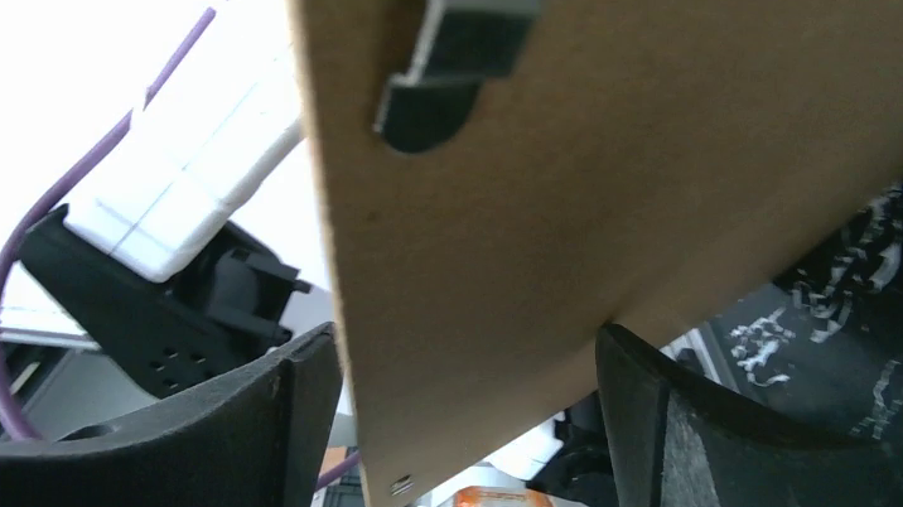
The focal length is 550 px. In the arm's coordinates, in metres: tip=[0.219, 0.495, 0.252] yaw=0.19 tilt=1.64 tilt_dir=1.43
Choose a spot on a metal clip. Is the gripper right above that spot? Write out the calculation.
Metal clip: at (459, 37)
Spot straight below the gripper: (558, 348)
Error right in the image ≈ 0.083 m (measured in the arm's xy plane; from this camera angle, the point appears left of the landing spot)
Error up in the image ≈ -0.066 m (measured in the arm's xy plane; from this camera angle, the point appears above the landing spot)
Image right, in the arm's axes = (cos(yaw), sin(yaw)) = (cos(0.19), sin(0.19)) = (0.982, 0.189)
Image up, in the arm's axes = (-sin(yaw), cos(yaw)) = (-0.189, 0.982)
Move = error right * image right + error up * image up = 0.083 * (0.982, 0.189) + (-0.066) * (-0.189, 0.982) = (0.094, -0.049) m
Goal = tip + move = (0.219, 0.495) + (0.094, -0.049) = (0.313, 0.446) m
Length of the move = sqrt(0.094^2 + (-0.049)^2) = 0.106 m
Lined up (within 0.02 m)? 0.106 >= 0.02, so no
